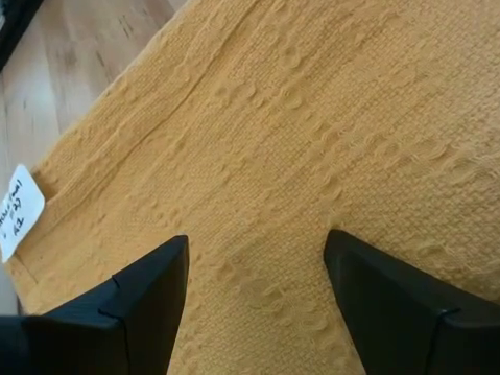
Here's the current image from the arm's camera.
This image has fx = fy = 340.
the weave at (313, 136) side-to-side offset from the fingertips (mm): right by 20
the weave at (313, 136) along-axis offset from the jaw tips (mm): 30
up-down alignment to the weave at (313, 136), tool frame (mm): up by 31
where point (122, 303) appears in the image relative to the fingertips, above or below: below
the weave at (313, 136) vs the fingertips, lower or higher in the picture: higher
